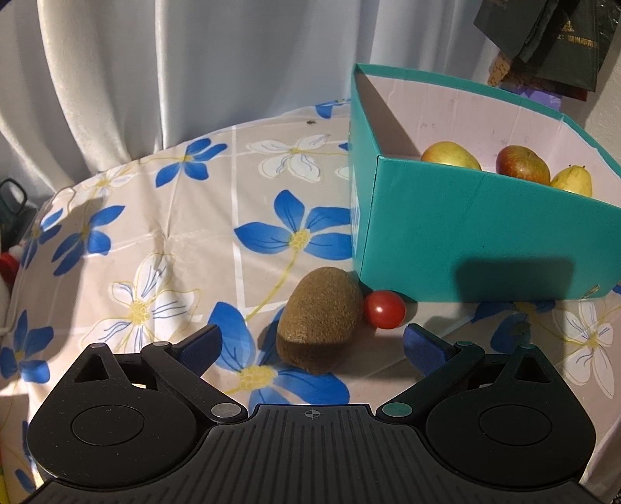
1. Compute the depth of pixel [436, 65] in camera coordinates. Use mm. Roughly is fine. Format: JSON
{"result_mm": 448}
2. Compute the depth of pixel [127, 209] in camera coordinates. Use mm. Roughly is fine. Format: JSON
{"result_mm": 272}
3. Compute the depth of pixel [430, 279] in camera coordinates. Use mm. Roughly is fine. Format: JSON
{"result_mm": 173}
